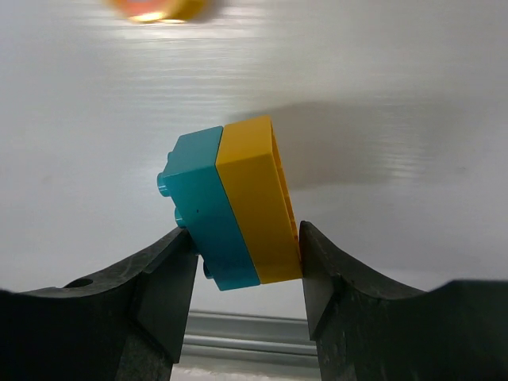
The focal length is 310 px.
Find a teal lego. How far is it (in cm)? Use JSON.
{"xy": [189, 180], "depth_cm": 10.7}
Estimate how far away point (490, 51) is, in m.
0.13
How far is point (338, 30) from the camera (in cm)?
13.7
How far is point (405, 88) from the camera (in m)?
0.14
